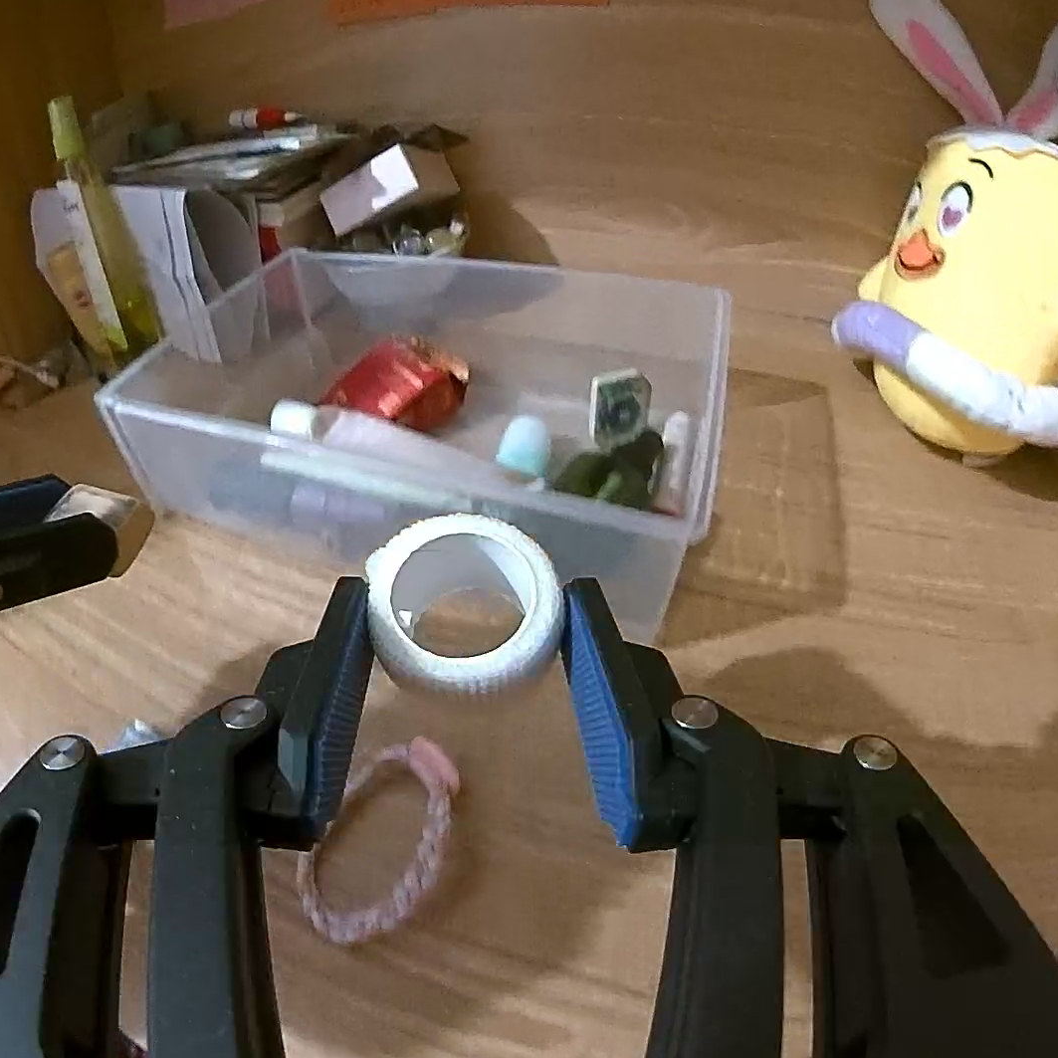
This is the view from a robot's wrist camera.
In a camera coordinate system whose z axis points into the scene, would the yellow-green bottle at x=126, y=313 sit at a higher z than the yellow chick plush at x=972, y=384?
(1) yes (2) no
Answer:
1
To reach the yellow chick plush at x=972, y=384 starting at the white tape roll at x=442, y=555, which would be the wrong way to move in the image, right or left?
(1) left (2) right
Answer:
1
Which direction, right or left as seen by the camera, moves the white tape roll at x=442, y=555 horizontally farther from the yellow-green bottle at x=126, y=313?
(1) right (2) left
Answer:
1
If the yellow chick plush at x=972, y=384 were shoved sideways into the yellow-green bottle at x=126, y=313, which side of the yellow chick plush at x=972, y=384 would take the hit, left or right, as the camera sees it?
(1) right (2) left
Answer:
2
